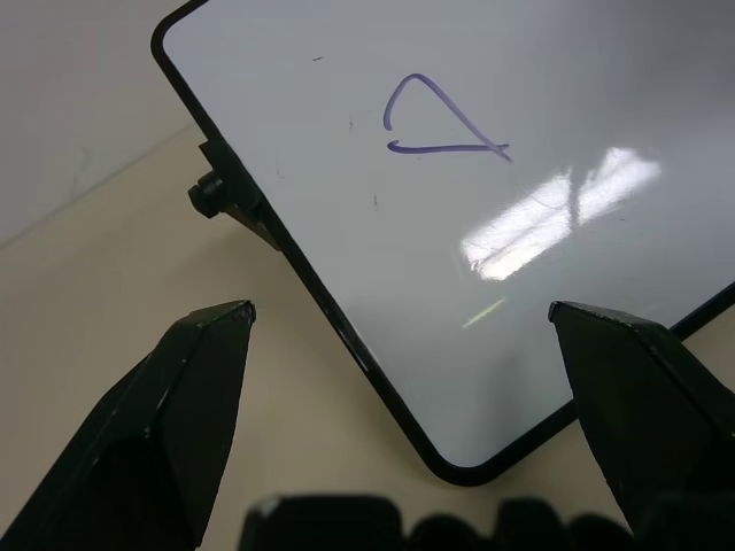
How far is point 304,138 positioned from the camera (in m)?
0.155

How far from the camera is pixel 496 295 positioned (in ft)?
0.443

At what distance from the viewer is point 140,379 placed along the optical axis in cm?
6.6

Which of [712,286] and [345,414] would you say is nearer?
[712,286]

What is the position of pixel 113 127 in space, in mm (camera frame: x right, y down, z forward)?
(-202, -119, 357)

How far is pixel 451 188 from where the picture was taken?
0.145 meters

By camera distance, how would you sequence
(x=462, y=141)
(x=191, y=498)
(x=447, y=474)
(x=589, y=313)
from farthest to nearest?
(x=462, y=141) > (x=447, y=474) > (x=589, y=313) > (x=191, y=498)

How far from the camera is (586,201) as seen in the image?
140 mm

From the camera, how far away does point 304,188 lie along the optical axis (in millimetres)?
150

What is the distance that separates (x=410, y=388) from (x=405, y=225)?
50 millimetres

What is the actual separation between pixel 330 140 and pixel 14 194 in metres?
0.340

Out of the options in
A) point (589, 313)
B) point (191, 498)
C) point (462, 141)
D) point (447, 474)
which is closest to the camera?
point (191, 498)

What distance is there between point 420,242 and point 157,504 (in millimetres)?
100

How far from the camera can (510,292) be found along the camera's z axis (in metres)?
0.135

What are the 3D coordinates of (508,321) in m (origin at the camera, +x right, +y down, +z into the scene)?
(0.041, 0.013, 0.133)

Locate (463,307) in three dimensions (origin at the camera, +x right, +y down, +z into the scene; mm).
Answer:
(29, 9, 135)

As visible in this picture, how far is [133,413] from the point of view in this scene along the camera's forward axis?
6.2 cm

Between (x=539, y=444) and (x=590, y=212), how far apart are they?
0.071m

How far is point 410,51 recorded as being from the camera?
0.526 feet

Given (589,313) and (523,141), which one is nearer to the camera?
(589,313)

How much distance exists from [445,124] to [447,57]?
2.7 centimetres

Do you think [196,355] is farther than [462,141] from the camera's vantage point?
No

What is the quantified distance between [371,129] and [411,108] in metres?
0.016
